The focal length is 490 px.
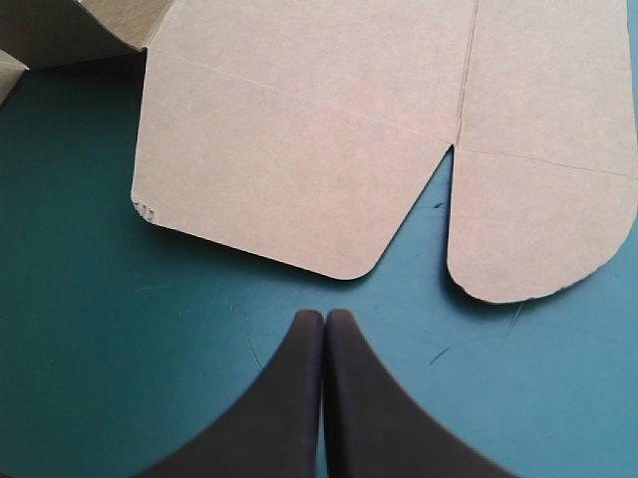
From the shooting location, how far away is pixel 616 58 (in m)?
0.311

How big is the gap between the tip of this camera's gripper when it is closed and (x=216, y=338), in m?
0.123

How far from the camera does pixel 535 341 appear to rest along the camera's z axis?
0.751ft

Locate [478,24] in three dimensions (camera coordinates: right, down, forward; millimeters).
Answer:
(106, -127, 328)

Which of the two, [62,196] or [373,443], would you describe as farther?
[62,196]

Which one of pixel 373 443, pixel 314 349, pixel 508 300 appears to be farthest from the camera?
pixel 508 300

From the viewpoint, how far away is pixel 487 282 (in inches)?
9.46

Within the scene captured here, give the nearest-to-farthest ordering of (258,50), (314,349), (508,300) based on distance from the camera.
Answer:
1. (314,349)
2. (508,300)
3. (258,50)

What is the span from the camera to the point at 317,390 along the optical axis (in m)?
0.086

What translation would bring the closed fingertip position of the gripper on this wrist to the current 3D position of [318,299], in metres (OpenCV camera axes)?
(-0.001, 0.009, 0.118)

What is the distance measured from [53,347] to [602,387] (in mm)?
249

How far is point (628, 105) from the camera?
293 millimetres

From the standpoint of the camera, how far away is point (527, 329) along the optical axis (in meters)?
0.232

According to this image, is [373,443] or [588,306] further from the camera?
[588,306]

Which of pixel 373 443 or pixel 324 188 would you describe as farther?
pixel 324 188

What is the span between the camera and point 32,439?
213mm

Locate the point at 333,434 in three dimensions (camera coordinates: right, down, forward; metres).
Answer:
(0.003, 0.039, 0.089)

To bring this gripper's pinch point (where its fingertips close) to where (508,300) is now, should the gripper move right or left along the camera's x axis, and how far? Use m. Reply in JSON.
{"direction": "right", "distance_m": 0.089}

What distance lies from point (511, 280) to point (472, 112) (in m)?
0.106

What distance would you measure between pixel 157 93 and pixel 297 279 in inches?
5.50

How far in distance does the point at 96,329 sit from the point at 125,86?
15.3cm

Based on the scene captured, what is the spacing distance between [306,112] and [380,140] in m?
0.048

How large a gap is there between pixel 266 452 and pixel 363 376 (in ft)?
0.090

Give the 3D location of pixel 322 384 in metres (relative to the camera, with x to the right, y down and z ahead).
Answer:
(0.001, 0.035, 0.101)

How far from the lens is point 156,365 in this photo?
0.226m

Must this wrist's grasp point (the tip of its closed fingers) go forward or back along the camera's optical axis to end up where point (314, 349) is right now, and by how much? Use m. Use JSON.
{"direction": "back", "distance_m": 0.025}

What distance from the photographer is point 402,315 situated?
23.6cm
